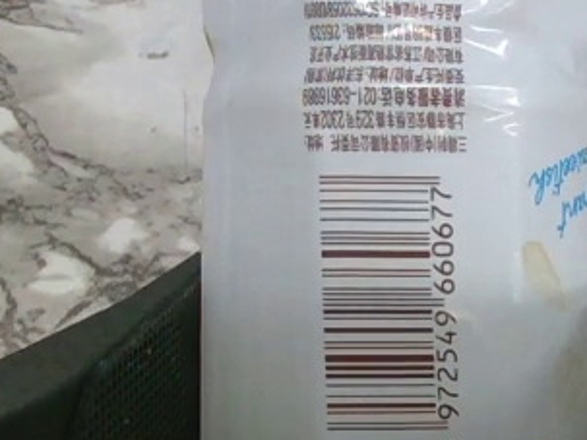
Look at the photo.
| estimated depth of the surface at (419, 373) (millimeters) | 102 |
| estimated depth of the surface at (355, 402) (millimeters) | 102 |
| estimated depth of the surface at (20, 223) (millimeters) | 315 |
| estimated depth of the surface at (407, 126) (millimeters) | 101 |
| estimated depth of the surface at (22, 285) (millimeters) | 311 |
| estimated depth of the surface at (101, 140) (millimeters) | 328 |
